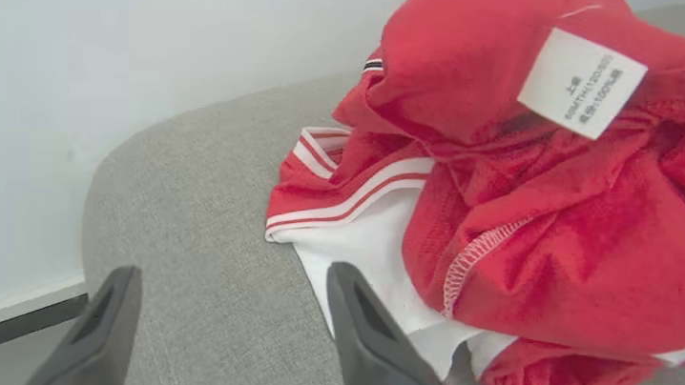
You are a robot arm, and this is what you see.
Prompt: what depth is pixel (192, 367) at
Reply in plain English.
Response: 189 mm, roughly.

Prompt: If I'm looking through this camera, how far away is pixel (334, 23)? Reply in plain English.
Response: It's about 595 mm away.

Prompt: Would pixel (249, 3) be farther from the viewpoint than pixel (11, 11)?
Response: yes

Prompt: Estimate the distance between the camera and pixel (195, 147). Reply in plain English.
Response: Its depth is about 297 mm.

Prompt: Report the depth value at pixel (8, 9). Reply in plain English.
Response: It's 366 mm away.

Prompt: Checking: how far is pixel (272, 121) from my camera right now? Reply in plain English.
Response: It's about 329 mm away.

